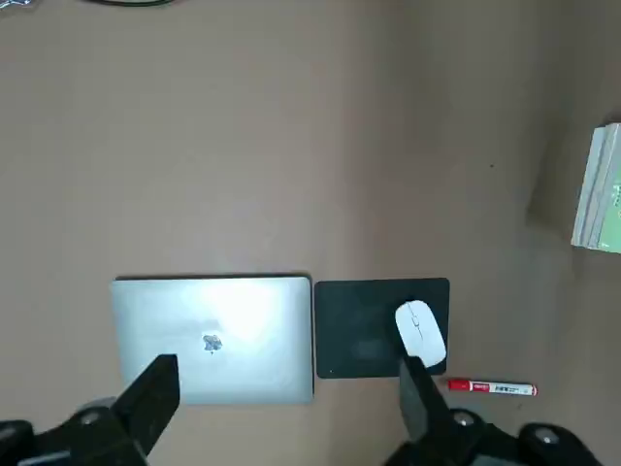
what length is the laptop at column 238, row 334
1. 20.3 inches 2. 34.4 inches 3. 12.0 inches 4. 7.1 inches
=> 3. 12.0 inches
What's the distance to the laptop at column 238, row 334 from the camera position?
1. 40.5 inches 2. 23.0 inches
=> 2. 23.0 inches
